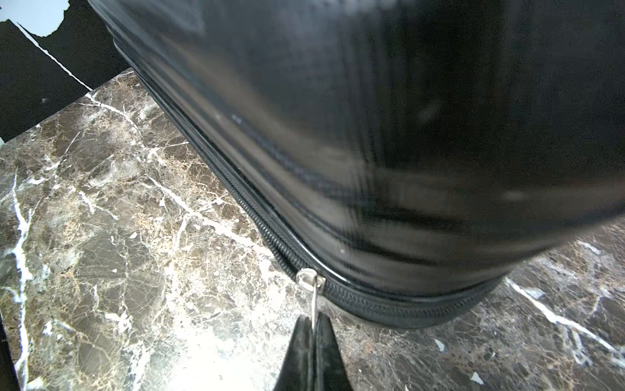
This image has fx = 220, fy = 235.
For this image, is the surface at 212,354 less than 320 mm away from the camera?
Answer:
yep
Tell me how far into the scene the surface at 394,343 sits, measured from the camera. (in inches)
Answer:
In this image, the depth of the surface at 394,343 is roughly 6.8 in.
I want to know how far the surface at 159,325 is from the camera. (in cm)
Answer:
The distance from the camera to the surface at 159,325 is 19.9 cm.
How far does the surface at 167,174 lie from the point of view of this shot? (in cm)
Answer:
The surface at 167,174 sits 28.3 cm from the camera.
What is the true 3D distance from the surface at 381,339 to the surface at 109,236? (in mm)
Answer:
The segment joining the surface at 381,339 and the surface at 109,236 has a length of 301 mm.
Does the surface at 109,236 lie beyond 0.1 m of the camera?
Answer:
yep
